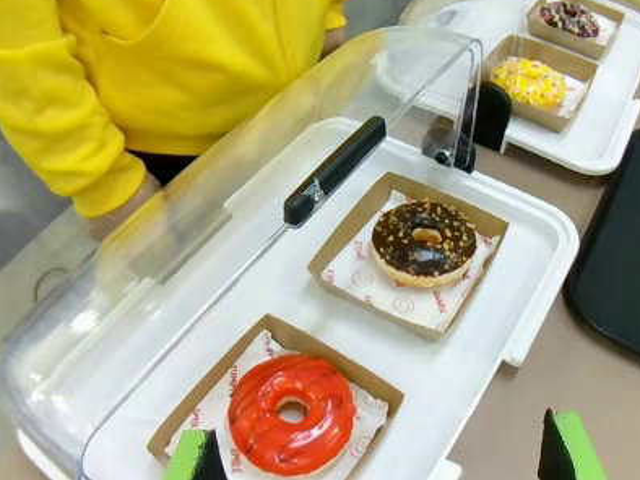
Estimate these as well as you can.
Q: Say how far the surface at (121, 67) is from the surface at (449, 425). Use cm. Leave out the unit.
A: 43.2
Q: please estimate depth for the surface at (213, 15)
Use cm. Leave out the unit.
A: 52.9
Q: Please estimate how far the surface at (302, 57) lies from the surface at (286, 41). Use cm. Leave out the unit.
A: 4.6
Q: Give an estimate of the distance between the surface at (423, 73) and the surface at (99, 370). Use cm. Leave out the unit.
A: 34.8
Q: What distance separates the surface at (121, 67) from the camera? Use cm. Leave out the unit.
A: 52.6
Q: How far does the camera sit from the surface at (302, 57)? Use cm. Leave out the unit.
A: 66.1
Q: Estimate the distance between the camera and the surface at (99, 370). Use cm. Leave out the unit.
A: 46.1
